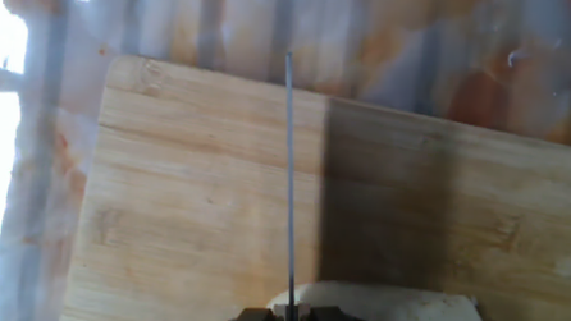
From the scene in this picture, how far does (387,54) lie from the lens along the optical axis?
303 mm

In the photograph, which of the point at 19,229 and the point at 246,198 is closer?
the point at 246,198

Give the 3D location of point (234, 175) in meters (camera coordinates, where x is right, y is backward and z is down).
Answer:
(-0.026, -0.295, 0.008)

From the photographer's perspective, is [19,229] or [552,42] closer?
[552,42]

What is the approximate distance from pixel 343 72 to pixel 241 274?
0.388 feet

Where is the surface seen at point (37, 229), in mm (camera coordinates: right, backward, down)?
(-134, -320, 38)

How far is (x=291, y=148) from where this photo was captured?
0.288m

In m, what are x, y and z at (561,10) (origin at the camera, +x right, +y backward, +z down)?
(0.143, -0.297, -0.078)

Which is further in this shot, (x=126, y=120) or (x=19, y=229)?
(x=19, y=229)

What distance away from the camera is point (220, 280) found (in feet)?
0.978

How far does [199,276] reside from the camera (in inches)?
11.76

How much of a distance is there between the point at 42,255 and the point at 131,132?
0.288 feet

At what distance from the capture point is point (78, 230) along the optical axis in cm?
30.2

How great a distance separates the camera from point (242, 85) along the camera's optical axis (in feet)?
0.964

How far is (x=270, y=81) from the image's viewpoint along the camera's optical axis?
308mm

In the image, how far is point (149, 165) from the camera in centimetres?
29.8

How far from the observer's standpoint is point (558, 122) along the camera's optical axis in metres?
0.299

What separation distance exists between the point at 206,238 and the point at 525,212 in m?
0.161

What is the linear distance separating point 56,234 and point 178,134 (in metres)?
0.091

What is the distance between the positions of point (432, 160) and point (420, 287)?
0.211 ft

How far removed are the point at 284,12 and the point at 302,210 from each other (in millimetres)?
105
